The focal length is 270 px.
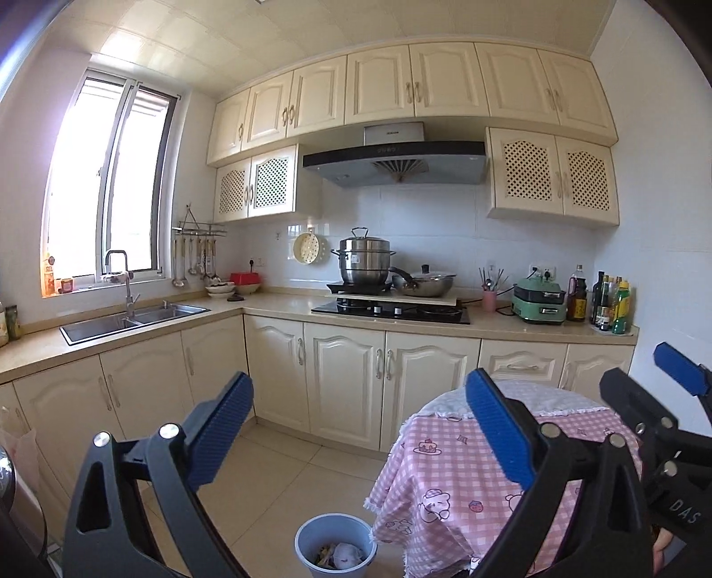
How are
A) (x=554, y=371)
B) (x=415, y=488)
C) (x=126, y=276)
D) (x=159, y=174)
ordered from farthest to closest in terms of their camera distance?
1. (x=159, y=174)
2. (x=126, y=276)
3. (x=554, y=371)
4. (x=415, y=488)

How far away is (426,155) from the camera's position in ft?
3.591

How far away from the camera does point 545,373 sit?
3.091ft

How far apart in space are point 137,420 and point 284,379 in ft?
2.711

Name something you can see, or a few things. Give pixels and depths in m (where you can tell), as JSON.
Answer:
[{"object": "steel sink", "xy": [134, 318], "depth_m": 1.043}, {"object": "wall rack", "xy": [198, 249], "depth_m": 1.715}, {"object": "range hood", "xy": [394, 162], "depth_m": 1.244}, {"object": "L-shaped counter", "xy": [276, 307], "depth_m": 1.478}, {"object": "window", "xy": [111, 178]}, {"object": "steamer pot", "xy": [363, 262], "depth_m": 1.414}]

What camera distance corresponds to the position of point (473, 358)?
41.45 inches

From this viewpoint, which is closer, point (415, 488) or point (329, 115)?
point (415, 488)

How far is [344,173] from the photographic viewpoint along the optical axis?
1.439 m

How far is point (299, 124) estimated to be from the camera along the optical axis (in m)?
1.346

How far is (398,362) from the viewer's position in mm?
1173

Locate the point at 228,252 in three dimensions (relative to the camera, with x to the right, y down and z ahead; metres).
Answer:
(-1.032, -0.355, 1.987)

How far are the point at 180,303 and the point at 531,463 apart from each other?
188.6cm

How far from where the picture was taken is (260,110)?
1432 mm

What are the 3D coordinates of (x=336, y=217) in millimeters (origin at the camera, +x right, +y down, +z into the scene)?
(-152, -543, 1807)

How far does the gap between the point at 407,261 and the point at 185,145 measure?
1771mm

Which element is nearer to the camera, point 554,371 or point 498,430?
point 498,430

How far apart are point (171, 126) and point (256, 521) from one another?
8.052 feet

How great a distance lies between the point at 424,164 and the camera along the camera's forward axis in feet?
3.994
